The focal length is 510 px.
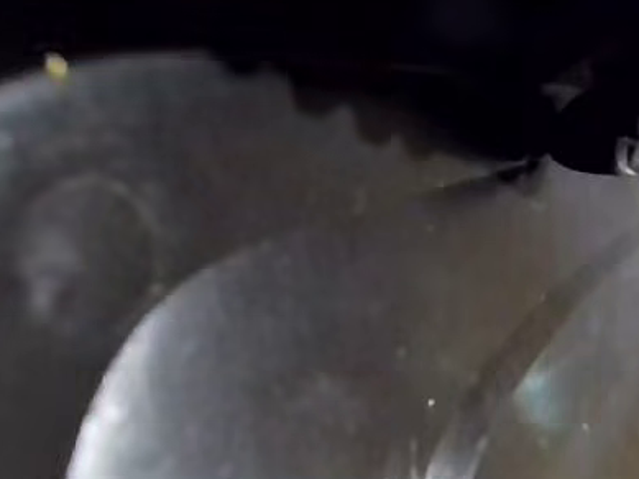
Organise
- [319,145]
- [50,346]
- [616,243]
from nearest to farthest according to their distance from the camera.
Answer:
1. [50,346]
2. [319,145]
3. [616,243]

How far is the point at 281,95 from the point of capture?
3.25 inches

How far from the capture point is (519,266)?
3.98 inches

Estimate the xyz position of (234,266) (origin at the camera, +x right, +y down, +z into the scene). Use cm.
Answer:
(-1.2, 0.4, 7.5)

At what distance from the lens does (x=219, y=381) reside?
0.070 meters

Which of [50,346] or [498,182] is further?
[498,182]

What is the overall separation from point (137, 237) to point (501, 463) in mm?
72

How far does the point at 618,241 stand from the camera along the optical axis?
119 millimetres

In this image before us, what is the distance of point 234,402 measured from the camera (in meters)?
0.070

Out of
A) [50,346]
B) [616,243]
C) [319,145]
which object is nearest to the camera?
[50,346]

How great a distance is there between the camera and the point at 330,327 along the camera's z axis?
7.9cm

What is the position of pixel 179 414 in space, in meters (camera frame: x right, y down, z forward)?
(-0.017, 0.022, 0.067)

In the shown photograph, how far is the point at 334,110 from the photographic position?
0.086 meters

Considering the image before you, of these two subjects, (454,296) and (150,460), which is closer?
(150,460)

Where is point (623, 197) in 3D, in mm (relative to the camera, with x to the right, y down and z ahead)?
(78, -11, 123)

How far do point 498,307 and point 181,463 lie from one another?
2.44 inches

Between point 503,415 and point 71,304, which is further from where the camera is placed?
point 503,415

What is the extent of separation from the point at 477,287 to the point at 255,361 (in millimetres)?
45

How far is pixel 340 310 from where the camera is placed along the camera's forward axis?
80 mm

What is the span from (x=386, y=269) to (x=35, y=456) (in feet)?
0.172

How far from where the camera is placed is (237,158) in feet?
0.255

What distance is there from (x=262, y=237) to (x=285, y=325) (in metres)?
0.013
